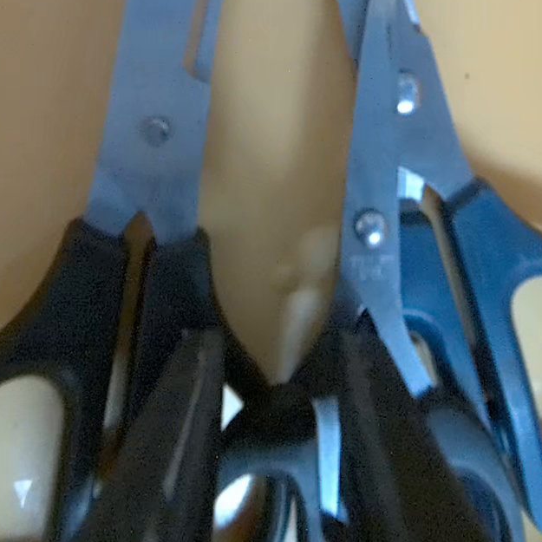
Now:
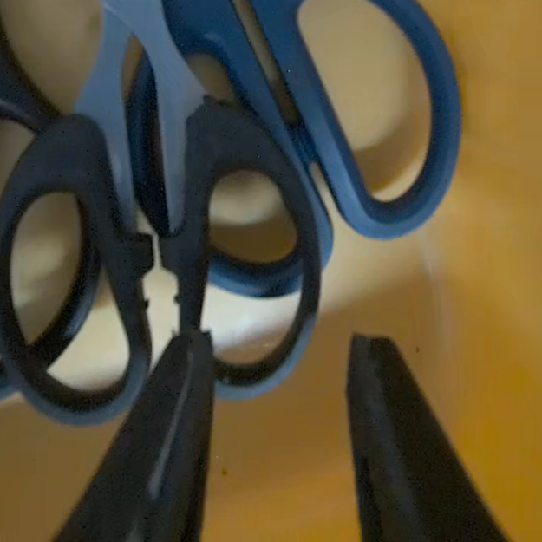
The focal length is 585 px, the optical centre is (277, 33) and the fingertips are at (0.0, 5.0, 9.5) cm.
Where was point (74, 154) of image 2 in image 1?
[287, 444]
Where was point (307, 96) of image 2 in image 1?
[514, 388]
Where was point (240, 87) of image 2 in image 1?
[447, 366]
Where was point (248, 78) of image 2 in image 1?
[456, 356]
